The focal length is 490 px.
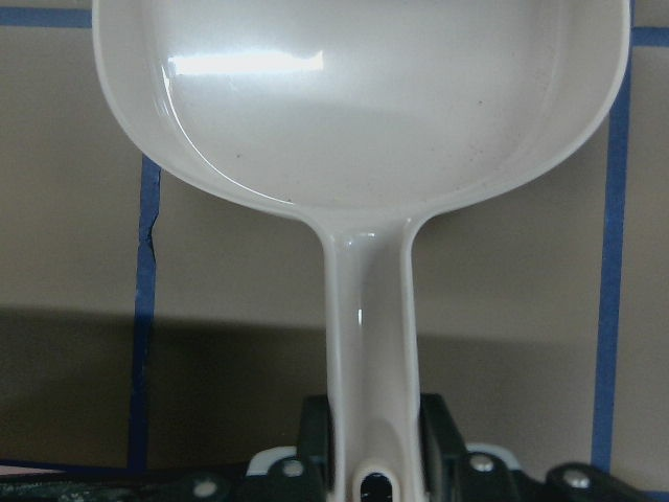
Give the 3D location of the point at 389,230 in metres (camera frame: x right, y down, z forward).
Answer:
(0.018, -0.007, 0.167)

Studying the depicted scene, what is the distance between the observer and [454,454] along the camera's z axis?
12.1 centimetres

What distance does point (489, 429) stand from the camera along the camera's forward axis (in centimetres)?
24.6

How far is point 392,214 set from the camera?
0.557ft

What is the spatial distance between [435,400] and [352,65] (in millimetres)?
156

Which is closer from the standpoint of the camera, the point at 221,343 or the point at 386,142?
the point at 386,142

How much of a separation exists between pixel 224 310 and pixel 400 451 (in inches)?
5.28

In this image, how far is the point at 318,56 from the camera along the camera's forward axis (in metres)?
0.229

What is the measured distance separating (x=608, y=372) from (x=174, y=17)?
272 mm

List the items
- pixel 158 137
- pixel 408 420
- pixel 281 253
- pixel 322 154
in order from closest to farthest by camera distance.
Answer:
pixel 408 420 < pixel 158 137 < pixel 322 154 < pixel 281 253

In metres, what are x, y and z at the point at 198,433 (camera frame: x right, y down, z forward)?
(-0.072, 0.094, 0.252)

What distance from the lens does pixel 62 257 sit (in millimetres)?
252

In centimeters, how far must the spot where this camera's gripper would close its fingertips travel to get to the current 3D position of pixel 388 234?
6.4

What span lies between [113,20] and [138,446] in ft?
0.667

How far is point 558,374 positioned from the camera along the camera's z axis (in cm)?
24.6

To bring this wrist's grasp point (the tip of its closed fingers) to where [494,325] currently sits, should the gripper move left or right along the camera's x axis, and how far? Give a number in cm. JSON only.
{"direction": "right", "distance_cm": 6.8}

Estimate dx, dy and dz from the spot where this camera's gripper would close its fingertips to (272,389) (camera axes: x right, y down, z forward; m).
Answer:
(-0.045, 0.014, 0.090)

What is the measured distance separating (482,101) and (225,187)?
126 mm

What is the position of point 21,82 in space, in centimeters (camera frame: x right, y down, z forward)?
(-16.4, -8.8, 25.2)

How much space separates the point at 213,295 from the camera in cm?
25.1

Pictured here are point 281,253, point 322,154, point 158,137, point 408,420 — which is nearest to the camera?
point 408,420

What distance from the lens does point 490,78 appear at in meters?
0.228

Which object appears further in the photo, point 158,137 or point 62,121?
point 62,121

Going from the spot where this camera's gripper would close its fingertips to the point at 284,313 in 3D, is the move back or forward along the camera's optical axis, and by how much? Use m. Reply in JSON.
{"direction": "forward", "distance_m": 0.090}

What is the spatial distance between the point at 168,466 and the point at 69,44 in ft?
0.740

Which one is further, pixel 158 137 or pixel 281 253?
pixel 281 253

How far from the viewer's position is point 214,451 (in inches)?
9.90
